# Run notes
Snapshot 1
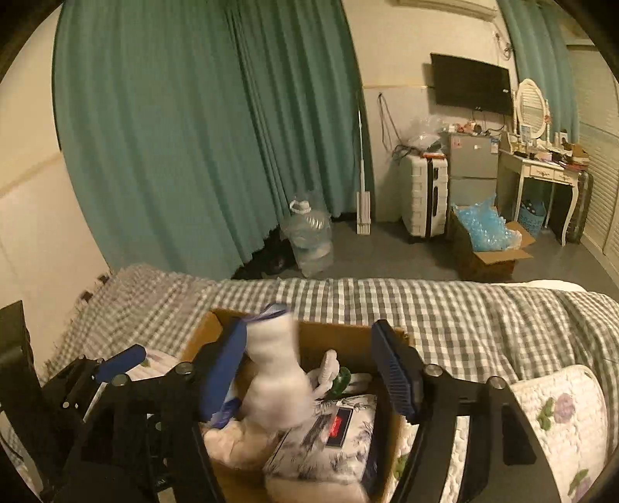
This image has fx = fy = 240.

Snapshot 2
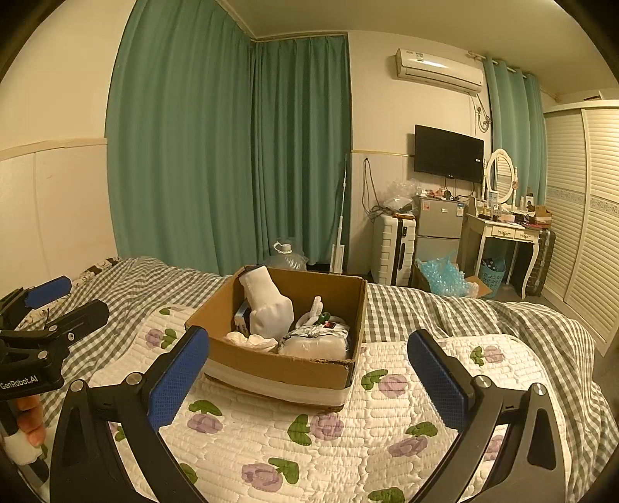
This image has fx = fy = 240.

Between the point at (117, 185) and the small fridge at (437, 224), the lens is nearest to the point at (117, 185).
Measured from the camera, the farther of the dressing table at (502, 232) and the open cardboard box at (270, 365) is the dressing table.
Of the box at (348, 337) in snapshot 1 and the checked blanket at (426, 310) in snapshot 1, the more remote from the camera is the checked blanket.
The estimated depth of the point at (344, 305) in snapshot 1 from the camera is 14.6 in.
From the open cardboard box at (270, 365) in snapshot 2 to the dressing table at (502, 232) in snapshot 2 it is 82.0 in.
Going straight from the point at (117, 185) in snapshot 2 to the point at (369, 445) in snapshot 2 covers 42.6 in.
